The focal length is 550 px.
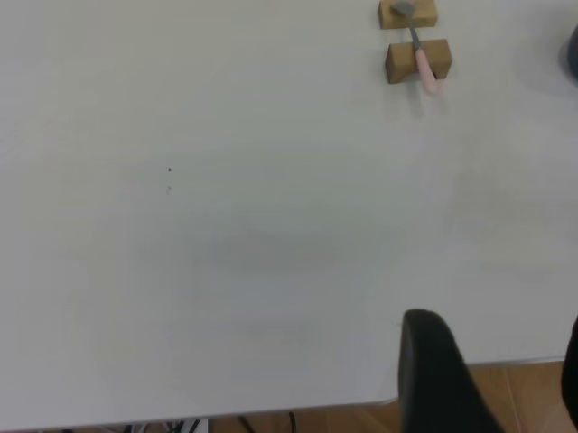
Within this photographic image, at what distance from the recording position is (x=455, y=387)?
0.090 metres

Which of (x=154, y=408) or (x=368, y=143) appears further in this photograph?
(x=368, y=143)

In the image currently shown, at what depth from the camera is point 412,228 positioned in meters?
0.514

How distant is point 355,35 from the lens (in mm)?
614

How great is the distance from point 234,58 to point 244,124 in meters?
0.088

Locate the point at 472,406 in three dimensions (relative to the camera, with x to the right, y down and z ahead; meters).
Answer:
(0.027, 0.028, 0.086)

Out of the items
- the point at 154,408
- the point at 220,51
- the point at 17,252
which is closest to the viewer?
the point at 154,408

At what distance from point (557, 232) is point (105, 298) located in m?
0.411

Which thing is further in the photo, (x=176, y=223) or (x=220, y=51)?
(x=220, y=51)

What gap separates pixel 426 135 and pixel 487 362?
22.6 cm

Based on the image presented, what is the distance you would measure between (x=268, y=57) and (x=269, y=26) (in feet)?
0.143

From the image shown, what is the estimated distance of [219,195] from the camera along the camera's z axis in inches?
20.91

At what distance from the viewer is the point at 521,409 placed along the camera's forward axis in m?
1.307

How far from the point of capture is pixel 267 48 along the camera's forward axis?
60.8cm

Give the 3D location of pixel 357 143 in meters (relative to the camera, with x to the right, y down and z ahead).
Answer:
(0.062, -0.079, 0.554)

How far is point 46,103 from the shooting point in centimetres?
57.9

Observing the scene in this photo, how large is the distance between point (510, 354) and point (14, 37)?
23.71 inches

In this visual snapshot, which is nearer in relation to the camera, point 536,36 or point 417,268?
point 417,268

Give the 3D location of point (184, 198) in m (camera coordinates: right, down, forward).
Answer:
(-0.106, -0.023, 0.530)

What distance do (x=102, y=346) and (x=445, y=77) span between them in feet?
1.397

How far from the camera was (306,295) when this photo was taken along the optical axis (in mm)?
487

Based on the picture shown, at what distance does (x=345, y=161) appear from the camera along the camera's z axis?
0.546m

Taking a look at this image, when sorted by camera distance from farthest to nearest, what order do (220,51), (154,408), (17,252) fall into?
(220,51) → (17,252) → (154,408)
